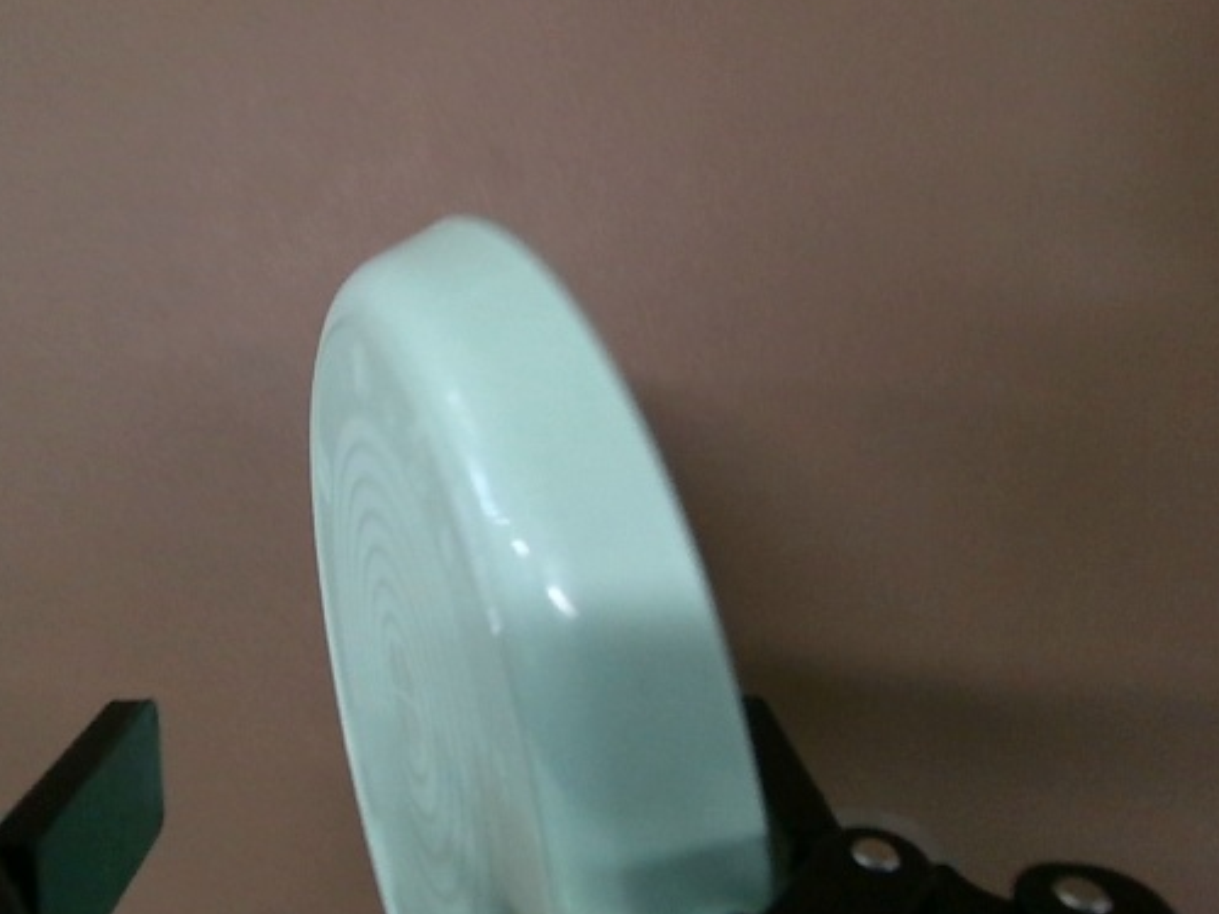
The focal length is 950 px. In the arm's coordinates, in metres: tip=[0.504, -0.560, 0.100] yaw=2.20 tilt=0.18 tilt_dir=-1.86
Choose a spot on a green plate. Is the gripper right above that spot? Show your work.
Green plate: pixel (515, 598)
Going straight down, the gripper lands at: (438, 718)
Error right in the picture ≈ 0.019 m
Error up in the picture ≈ 0.032 m
Picture right, in the arm's axes = (cos(yaw), sin(yaw)) = (cos(2.20), sin(2.20)) = (-0.589, 0.808)
Picture up, in the arm's axes = (-sin(yaw), cos(yaw)) = (-0.808, -0.589)
Move = error right · picture right + error up · picture up = 0.019 · (-0.589, 0.808) + 0.032 · (-0.808, -0.589) = (-0.037, -0.003) m
Target = tip + move = (0.504, -0.560) + (-0.037, -0.003) = (0.467, -0.563) m
Length of the move = √((-0.037)² + (-0.003)²) = 0.037 m
Lined up (within 0.02 m)? 0.037 ≥ 0.02, so no
